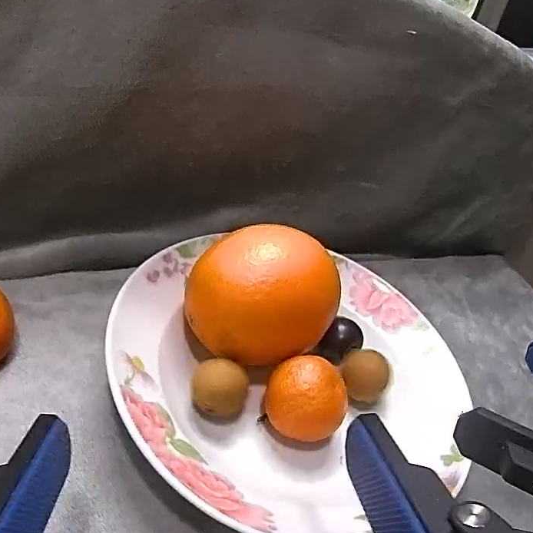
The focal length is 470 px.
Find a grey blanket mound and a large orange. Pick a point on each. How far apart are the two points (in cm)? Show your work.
Grey blanket mound: at (10, 65), depth ~ 17.6 cm
Large orange: at (262, 294), depth ~ 19.1 cm
Gap in the image plane ~ 14.8 cm
Depth gap = 19.1 - 17.6 = 1.5 cm
Distance = sqrt(gap in the image plane**2 + depth gap**2) = sqrt(14.8**2 + 1.5**2) = 14.9 cm
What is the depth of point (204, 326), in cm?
20.2
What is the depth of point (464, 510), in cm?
7.2
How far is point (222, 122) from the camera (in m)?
0.228
